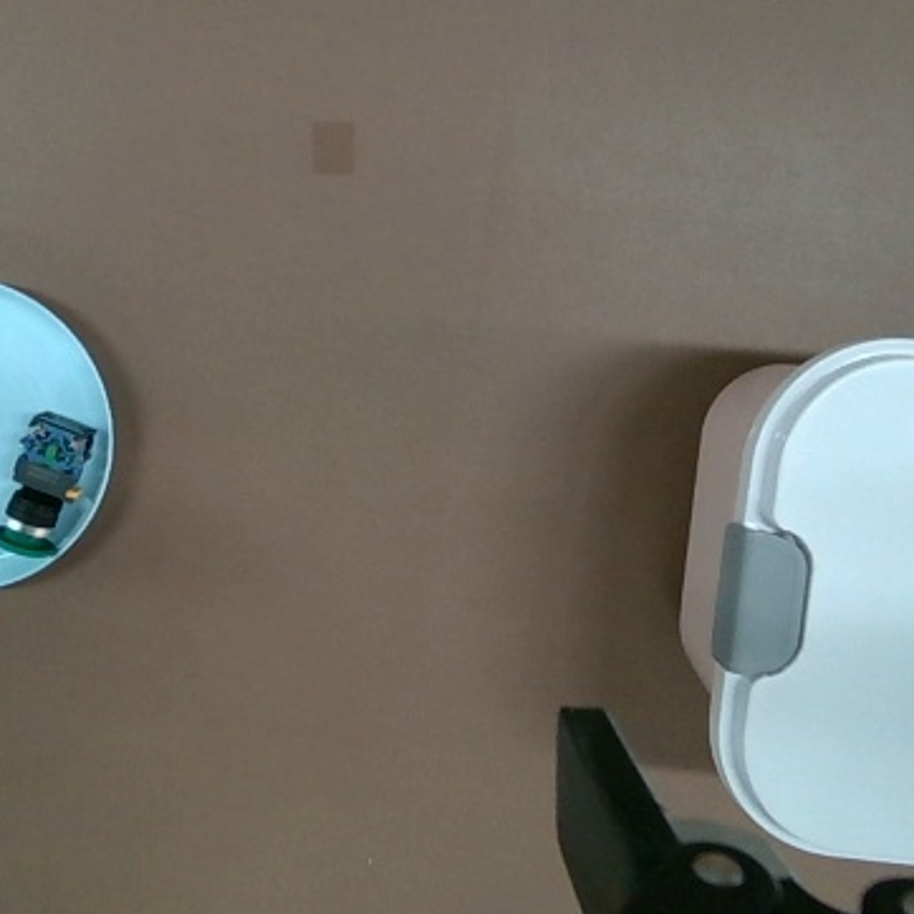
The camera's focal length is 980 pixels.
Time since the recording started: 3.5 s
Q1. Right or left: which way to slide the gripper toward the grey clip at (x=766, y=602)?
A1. Right.

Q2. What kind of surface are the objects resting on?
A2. A plain brown surface

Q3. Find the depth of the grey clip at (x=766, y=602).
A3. Around 0.429 m.

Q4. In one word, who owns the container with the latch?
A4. Unknown

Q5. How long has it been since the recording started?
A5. It has been 3.5 seconds since the recording started.

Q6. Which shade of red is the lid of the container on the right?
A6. The lid isn't red; it's white.

